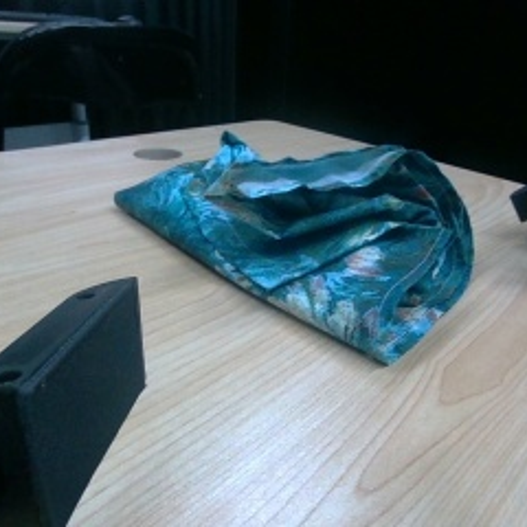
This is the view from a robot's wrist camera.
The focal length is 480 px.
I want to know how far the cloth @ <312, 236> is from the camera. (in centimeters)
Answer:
27.0 cm
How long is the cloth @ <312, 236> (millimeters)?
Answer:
186 mm
